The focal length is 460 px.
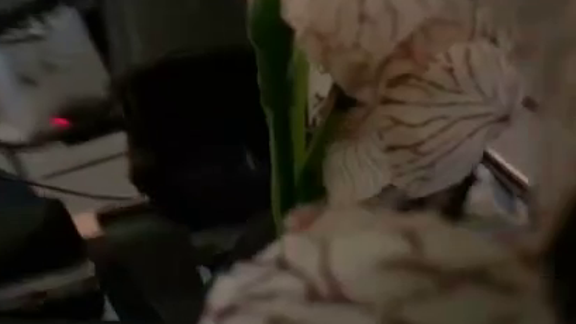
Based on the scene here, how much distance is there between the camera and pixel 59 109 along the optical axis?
3.071 feet

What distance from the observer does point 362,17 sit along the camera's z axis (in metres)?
0.08

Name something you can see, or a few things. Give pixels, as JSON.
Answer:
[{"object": "blossoms", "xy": [416, 104]}]

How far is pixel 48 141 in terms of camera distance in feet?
2.99

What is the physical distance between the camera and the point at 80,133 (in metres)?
0.92

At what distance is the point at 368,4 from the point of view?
78mm

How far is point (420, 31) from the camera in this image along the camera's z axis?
0.08m

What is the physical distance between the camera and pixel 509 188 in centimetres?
56.7
